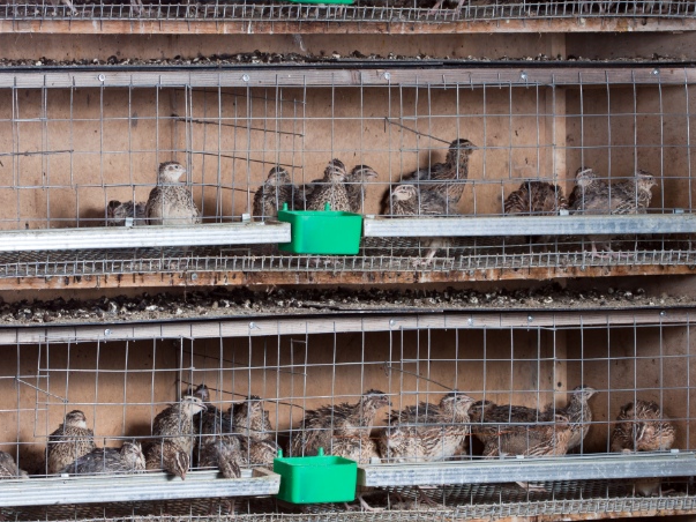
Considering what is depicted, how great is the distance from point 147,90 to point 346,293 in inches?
49.6

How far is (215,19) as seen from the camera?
9.78m

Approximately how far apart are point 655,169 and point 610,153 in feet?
1.61

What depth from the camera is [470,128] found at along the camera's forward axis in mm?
11729

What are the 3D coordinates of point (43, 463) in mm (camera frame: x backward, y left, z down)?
(-10631, 1278, 849)

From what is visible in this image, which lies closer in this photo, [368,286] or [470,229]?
[470,229]

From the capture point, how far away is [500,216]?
10.4 meters

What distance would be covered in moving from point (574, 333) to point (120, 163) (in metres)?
2.41

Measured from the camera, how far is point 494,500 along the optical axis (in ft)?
33.9

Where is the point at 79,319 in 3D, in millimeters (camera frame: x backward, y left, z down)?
(-9669, 1025, 222)

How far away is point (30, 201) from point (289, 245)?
6.17ft

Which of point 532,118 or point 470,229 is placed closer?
point 470,229

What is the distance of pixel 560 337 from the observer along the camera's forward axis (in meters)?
12.1

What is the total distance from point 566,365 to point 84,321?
10.8ft

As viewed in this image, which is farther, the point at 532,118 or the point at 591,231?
the point at 532,118

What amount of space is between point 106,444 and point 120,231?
7.13 ft

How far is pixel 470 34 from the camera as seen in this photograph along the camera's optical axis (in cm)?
1152

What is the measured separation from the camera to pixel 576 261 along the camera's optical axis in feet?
33.2

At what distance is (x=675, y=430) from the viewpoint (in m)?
10.8

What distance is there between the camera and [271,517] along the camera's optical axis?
31.3 ft

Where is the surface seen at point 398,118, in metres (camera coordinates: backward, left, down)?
(-11.52, -0.23, -0.65)
